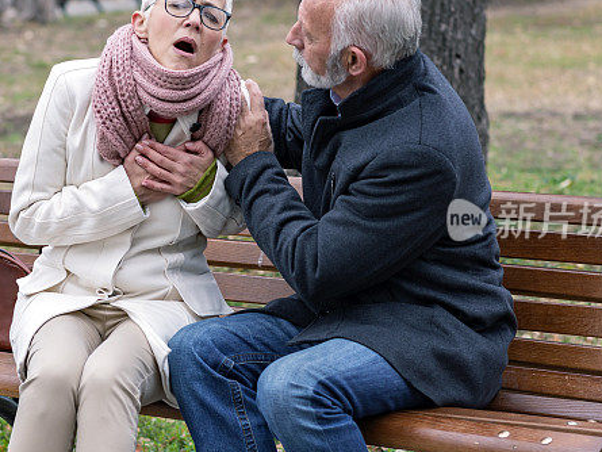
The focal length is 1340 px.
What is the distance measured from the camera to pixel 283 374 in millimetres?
3044

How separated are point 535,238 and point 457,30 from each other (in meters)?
1.80

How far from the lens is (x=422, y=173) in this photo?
3060mm

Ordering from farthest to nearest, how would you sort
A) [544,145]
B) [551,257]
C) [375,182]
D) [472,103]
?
[544,145] → [472,103] → [551,257] → [375,182]

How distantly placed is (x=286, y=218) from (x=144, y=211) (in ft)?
1.54

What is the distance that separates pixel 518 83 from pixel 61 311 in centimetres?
845

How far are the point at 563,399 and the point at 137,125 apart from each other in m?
1.29

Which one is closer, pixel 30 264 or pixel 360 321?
pixel 360 321

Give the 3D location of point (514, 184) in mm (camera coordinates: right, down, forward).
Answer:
(1137, -220, 7235)

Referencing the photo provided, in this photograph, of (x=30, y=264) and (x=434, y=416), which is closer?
(x=434, y=416)

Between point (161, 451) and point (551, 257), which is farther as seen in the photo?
point (161, 451)

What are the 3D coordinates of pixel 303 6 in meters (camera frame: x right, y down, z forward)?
(0.01, -0.53, 3.26)

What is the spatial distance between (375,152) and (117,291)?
0.85 m

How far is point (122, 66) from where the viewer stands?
11.2 ft

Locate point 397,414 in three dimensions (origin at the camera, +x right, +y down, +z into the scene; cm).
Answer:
(22, 44, 311)

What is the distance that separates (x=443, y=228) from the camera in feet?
10.2

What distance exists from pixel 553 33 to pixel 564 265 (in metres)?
8.50

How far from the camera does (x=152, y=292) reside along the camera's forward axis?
354cm

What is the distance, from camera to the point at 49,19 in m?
14.6

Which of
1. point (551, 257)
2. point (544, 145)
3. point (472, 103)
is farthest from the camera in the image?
point (544, 145)

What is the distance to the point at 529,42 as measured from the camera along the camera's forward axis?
13.7 m

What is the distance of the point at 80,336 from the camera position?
3.39m

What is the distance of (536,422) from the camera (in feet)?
10.1
